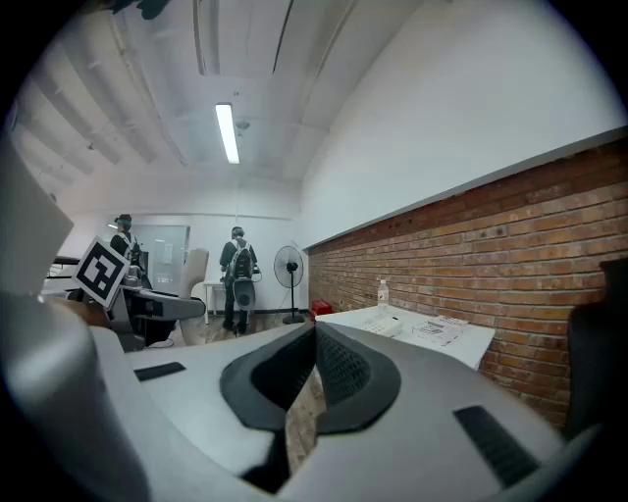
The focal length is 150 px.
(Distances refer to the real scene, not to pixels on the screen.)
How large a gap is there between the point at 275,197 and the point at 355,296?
282.2 centimetres

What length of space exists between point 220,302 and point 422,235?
349.3cm

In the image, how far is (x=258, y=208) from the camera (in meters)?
3.13

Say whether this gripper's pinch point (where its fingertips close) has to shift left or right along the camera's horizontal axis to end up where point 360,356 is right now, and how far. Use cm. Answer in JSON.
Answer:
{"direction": "right", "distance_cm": 3.0}

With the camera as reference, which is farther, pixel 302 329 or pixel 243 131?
pixel 243 131

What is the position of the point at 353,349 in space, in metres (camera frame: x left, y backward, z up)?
(-0.021, -0.072, -0.055)

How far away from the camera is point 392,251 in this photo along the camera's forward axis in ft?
3.60

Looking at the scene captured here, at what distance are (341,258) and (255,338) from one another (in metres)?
1.81

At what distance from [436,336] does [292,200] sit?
3502 millimetres

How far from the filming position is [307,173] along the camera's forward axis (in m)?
2.98

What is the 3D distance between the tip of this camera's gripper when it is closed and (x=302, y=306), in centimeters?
331.3

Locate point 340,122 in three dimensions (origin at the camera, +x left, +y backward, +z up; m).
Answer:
(-0.332, -1.614, 1.723)

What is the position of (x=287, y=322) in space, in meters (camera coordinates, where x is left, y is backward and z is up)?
(0.491, -2.497, -1.296)

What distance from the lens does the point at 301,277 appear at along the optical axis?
3.23 meters

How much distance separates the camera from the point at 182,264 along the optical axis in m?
2.50

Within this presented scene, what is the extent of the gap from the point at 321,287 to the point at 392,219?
170.8 centimetres

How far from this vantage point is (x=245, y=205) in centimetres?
304.9

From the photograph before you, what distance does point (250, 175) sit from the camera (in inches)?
122.97

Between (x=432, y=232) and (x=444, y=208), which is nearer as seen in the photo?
(x=444, y=208)

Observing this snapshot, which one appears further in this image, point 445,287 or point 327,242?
point 327,242

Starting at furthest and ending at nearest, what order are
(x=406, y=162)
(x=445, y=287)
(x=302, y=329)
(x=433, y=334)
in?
(x=406, y=162) → (x=445, y=287) → (x=433, y=334) → (x=302, y=329)

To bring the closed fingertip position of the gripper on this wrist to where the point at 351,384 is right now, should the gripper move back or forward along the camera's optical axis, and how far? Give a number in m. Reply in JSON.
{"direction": "back", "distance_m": 0.042}

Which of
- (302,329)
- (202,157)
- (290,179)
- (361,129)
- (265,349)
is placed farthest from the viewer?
(290,179)

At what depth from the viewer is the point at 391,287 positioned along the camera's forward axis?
107.7 cm

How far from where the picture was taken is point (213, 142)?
80.17 inches

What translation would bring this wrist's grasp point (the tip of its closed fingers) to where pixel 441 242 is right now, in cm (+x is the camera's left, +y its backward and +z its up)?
(-74.5, -61.2, 9.7)

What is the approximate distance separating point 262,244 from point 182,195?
223.4 cm
